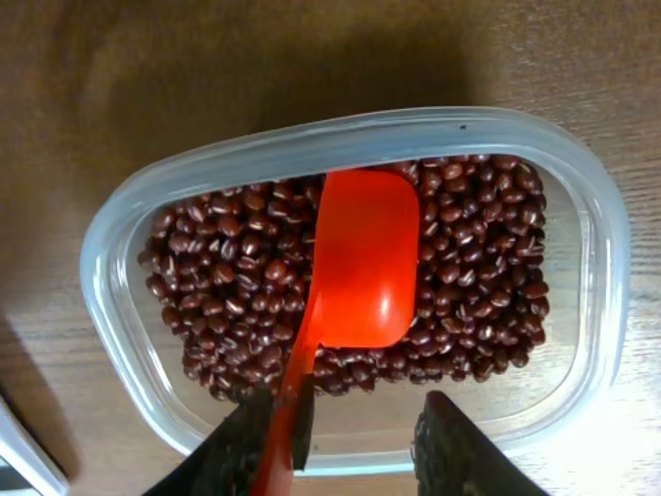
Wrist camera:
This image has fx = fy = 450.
From the camera's viewpoint, the closer of point column 172, row 393 and point column 68, row 358 is point column 172, row 393.
From the camera's viewpoint, the closer of point column 445, row 215 and point column 503, row 414 is point column 445, row 215.
From the camera's viewpoint, the closer of point column 384, row 170 and point column 647, row 267 is point column 384, row 170.
